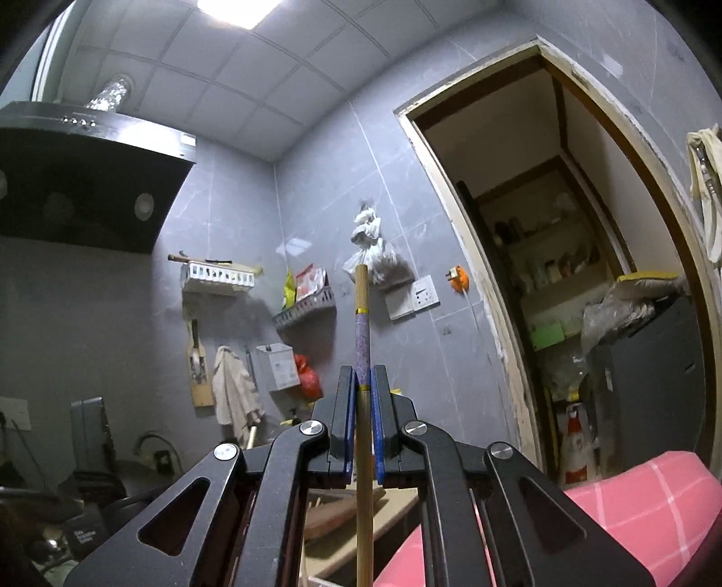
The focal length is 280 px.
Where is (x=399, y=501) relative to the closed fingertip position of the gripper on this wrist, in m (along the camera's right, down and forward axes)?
(0.094, 0.420, 0.383)

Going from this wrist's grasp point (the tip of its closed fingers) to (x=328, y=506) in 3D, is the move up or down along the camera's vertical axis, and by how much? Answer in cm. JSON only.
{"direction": "down", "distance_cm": 45.4}

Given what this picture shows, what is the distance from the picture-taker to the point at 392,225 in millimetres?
914

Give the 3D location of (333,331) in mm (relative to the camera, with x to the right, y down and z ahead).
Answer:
(-91, 111, 1039)

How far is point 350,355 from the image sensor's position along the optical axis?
98.0cm

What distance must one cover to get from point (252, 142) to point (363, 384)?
1.584 metres

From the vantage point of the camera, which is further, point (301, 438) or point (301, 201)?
point (301, 201)

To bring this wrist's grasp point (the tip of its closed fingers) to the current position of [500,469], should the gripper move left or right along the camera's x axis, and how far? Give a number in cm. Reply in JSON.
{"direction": "right", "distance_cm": 3.7}

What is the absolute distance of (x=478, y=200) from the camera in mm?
1953

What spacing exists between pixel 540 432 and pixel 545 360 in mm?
1192

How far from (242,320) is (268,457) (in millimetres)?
1002

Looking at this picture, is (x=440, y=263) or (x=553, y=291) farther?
(x=553, y=291)

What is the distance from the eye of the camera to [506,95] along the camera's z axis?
110.0cm

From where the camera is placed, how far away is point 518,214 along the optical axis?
178.0 cm

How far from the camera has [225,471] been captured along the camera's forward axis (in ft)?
0.188

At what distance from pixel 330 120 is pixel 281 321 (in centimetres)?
101.7

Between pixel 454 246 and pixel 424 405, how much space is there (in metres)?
0.486

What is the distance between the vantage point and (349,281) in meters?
1.012

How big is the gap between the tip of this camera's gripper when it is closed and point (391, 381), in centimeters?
77.7

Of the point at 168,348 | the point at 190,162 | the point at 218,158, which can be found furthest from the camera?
the point at 218,158

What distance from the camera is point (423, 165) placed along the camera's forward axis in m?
0.858

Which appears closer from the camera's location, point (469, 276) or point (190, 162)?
point (190, 162)

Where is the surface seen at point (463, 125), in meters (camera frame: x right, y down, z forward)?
(0.650, -1.092, 1.376)

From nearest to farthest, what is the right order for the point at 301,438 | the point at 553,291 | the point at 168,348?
the point at 301,438, the point at 168,348, the point at 553,291

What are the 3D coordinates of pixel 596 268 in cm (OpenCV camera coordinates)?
(165.5, -23.0, 139.1)

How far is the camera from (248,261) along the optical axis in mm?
1101

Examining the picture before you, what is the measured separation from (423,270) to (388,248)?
128 mm
